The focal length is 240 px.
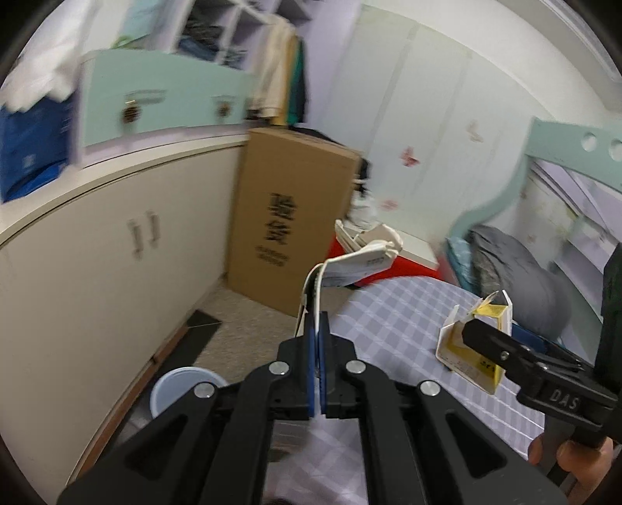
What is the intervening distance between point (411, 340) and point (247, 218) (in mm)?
864

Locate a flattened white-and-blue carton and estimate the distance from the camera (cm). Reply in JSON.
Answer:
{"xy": [360, 263], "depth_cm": 11.9}

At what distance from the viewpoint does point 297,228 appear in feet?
3.208

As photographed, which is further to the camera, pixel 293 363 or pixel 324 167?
pixel 324 167

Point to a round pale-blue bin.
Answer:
[183,390]

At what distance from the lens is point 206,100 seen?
63.0 cm

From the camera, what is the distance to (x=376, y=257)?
117 mm

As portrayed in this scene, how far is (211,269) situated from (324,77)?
126.9 centimetres

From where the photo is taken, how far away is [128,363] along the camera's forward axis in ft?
1.884

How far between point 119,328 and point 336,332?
649mm

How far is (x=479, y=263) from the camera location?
1.123 meters

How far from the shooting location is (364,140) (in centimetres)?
135.7

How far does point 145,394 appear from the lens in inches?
25.47

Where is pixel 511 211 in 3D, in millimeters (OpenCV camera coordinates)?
(1465, -358, 1279)

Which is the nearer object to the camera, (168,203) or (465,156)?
(168,203)

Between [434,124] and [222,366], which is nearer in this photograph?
[222,366]

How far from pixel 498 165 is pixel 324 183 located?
51.70 inches

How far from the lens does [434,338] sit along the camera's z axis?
0.327 meters

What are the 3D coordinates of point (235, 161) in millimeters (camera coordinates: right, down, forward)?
(-312, -398, 869)
